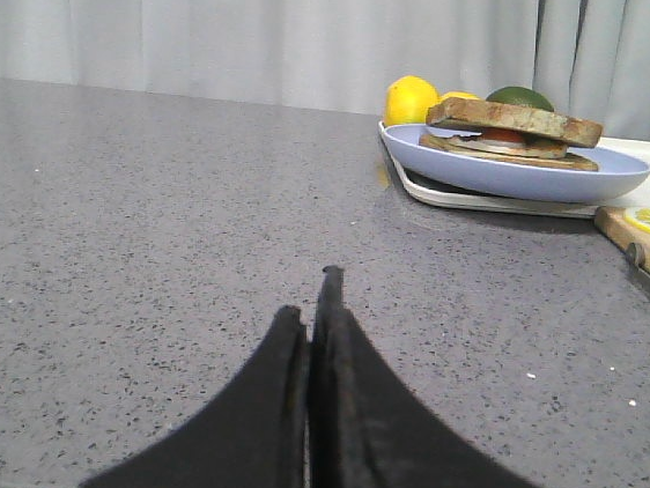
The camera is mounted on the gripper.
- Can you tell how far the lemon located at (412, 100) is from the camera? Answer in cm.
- 62.1 centimetres
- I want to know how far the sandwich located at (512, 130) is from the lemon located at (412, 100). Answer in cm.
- 16.5 centimetres
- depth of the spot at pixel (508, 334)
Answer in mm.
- 301 millimetres
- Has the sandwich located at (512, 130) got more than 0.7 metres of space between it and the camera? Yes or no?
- no
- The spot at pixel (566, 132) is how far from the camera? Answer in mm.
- 467 millimetres
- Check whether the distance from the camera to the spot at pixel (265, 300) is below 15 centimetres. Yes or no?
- no
